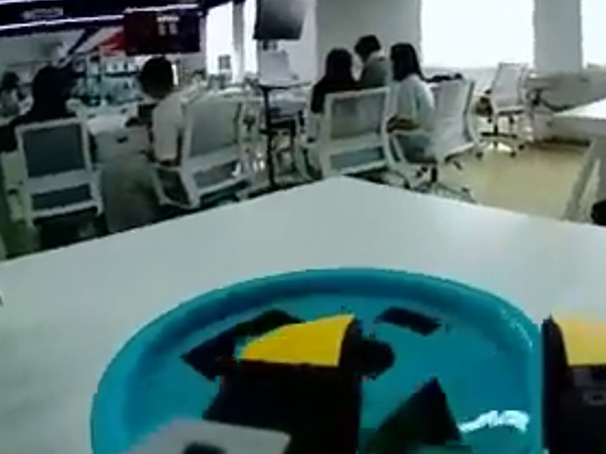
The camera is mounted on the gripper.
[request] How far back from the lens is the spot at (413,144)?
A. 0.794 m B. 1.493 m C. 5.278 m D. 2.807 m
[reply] D
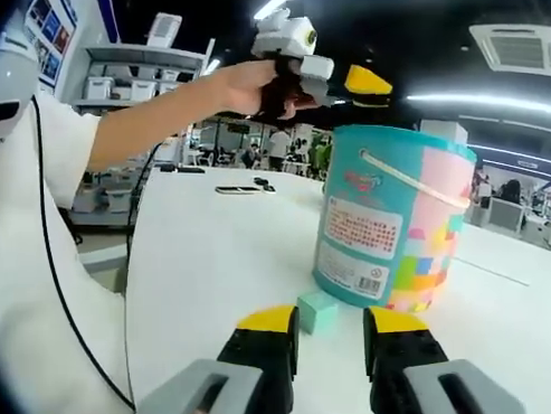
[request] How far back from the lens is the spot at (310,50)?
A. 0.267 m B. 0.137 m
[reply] A
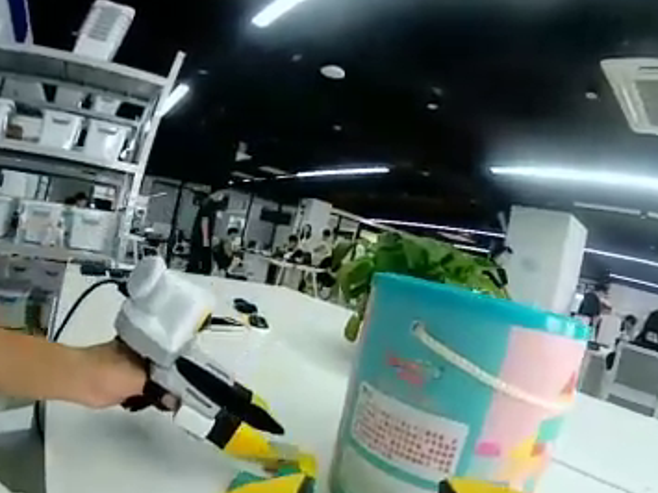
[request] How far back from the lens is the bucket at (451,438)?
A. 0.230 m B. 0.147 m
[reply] A
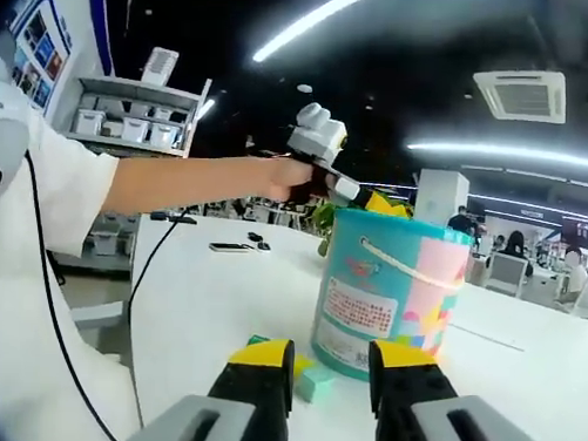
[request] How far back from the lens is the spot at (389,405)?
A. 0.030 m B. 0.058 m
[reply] B
